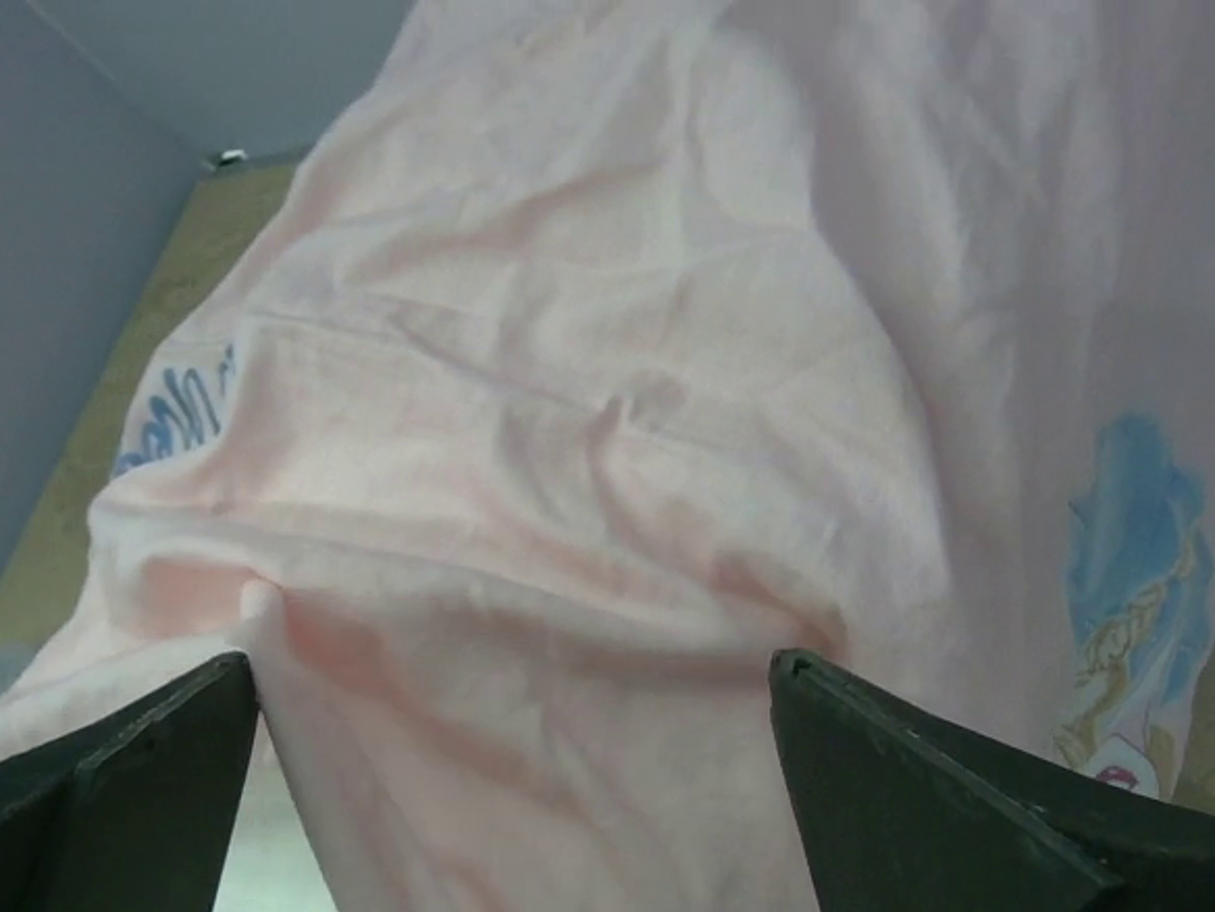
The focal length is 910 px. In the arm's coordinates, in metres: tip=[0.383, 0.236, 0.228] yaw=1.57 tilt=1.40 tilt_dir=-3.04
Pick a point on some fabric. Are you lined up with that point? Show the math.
Fabric: pixel (614, 452)
Where the gripper would land if it went straight down: (616, 735)
Gap right in the image ≈ 0.007 m
Gap up in the image ≈ 0.059 m
Image right, in the arm's axes = (cos(yaw), sin(yaw)) = (cos(1.57), sin(1.57)) = (0.001, 1.000)
Image up, in the arm's axes = (-sin(yaw), cos(yaw)) = (-1.000, 0.001)
Move = gap right × image right + gap up × image up = 0.007 × (0.001, 1.000) + 0.059 × (-1.000, 0.001) = (-0.059, 0.007) m
Target = tip + move = (0.383, 0.236) + (-0.059, 0.007) = (0.324, 0.243) m
Distance to move = √((-0.059)² + 0.007²) = 0.059 m
Lined up (within 0.02 m)? 0.059 ≥ 0.02, so no
